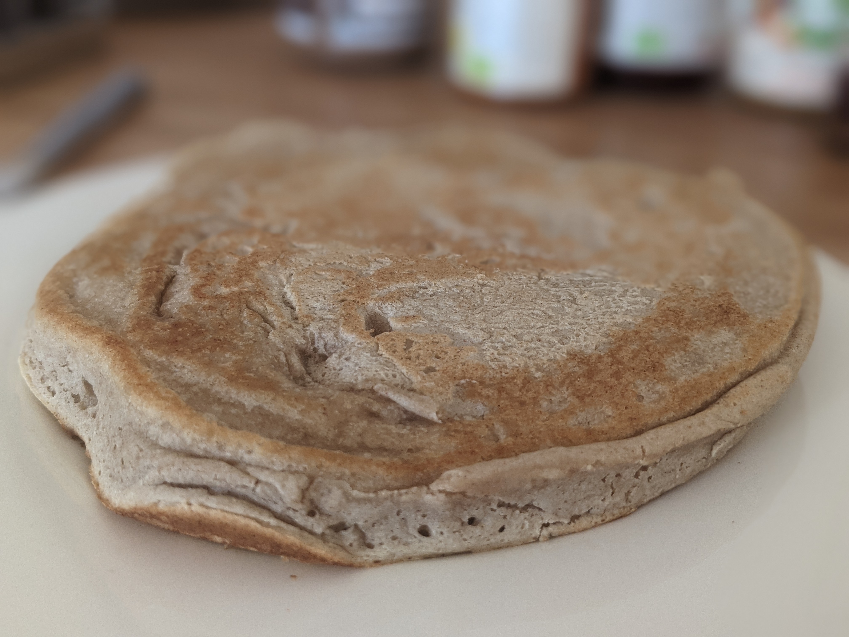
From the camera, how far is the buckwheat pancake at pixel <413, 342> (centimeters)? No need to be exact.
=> 22
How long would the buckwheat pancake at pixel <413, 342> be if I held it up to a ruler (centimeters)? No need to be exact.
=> 15
